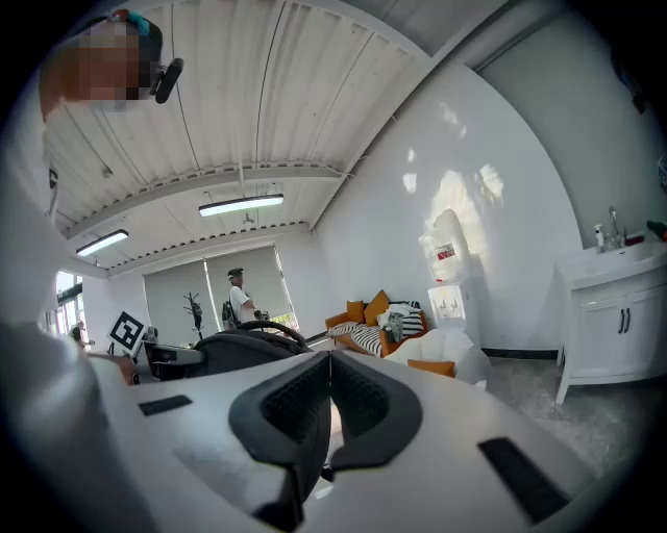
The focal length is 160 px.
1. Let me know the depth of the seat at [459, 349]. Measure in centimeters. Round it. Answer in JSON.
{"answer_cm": 87}
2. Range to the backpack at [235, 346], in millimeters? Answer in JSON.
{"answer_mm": 274}
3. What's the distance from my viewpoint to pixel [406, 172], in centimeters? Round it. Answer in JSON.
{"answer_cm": 145}
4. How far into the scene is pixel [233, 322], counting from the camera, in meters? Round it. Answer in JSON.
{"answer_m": 1.73}
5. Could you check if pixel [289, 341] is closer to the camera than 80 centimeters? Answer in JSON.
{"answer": true}
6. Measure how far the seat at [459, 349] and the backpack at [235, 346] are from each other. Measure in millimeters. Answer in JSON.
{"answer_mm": 1284}
